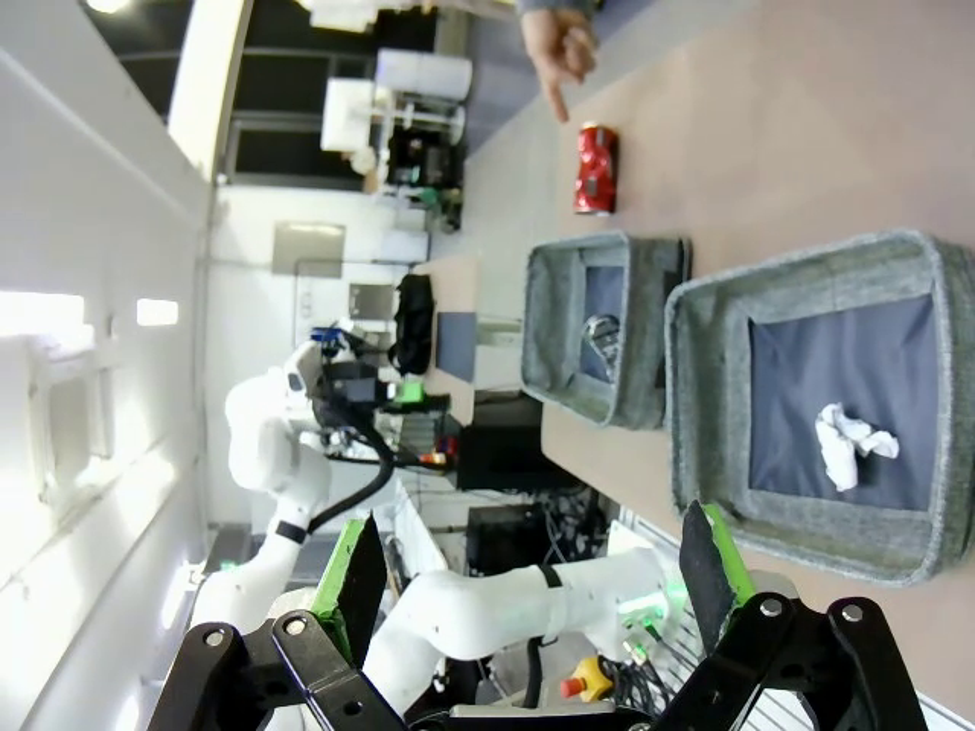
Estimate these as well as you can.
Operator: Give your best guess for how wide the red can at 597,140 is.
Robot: 0.052 m.
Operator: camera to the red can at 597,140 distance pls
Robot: 0.723 m.
